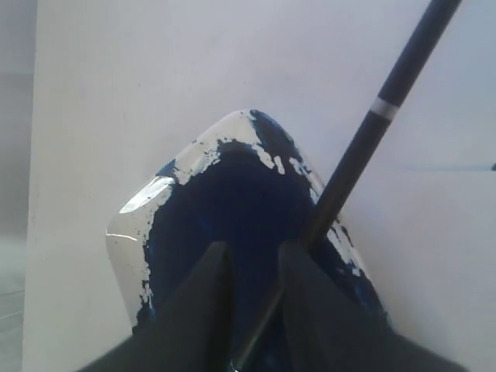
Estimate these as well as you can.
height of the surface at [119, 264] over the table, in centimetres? approx. 2.2 cm
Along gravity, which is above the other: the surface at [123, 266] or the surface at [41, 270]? the surface at [123, 266]
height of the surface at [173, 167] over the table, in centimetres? approx. 1.8 cm
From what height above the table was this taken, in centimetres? approx. 17.3 cm
